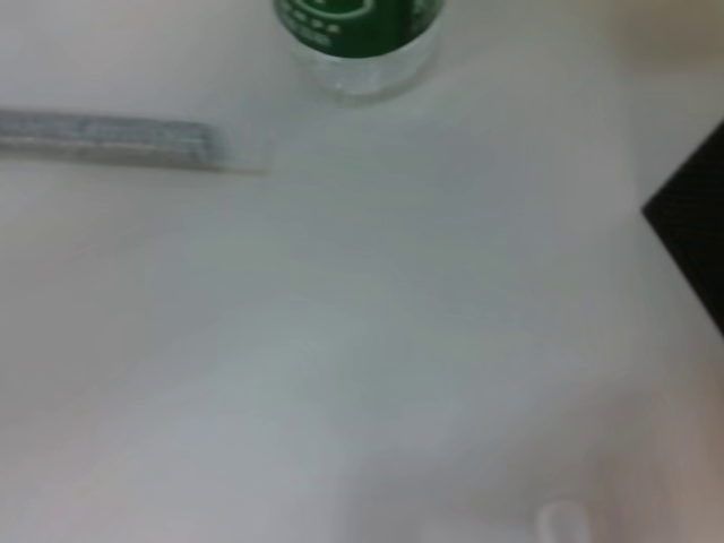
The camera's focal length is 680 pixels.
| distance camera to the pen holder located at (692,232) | 21.2 cm |
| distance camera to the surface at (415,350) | 22.2 cm |
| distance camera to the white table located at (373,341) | 22.3 cm |
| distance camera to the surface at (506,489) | 21.0 cm |
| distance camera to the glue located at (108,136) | 23.3 cm |
